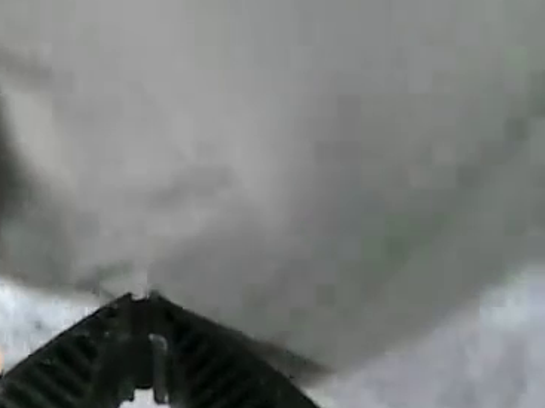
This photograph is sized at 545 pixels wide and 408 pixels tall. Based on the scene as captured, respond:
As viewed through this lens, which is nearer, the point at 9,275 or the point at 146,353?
the point at 146,353

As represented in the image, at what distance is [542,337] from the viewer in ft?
0.408

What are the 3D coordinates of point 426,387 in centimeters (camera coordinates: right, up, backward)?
(3.1, -3.8, -14.3)

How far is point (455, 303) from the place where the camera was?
125 mm

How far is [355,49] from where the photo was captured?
97 mm

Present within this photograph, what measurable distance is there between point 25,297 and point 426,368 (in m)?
0.099

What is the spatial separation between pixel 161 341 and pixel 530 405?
0.072m

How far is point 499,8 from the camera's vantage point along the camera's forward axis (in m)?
0.088

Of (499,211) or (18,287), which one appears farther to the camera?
(18,287)

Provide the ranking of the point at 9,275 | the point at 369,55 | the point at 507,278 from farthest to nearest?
the point at 9,275 > the point at 507,278 > the point at 369,55

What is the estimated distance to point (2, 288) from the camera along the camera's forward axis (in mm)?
168

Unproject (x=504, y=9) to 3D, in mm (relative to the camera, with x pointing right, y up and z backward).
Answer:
(28, 24, -89)

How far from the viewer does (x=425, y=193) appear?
111mm

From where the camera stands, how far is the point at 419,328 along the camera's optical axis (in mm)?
132

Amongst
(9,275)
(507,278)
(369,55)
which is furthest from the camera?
(9,275)

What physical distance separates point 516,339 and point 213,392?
0.185 ft

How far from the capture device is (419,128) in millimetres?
103

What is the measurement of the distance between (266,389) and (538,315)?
0.161 ft

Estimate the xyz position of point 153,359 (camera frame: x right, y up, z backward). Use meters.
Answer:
(-0.022, -0.029, -0.122)

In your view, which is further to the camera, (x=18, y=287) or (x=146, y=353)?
(x=18, y=287)

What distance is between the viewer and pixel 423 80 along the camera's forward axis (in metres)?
0.098

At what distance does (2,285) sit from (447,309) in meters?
0.109
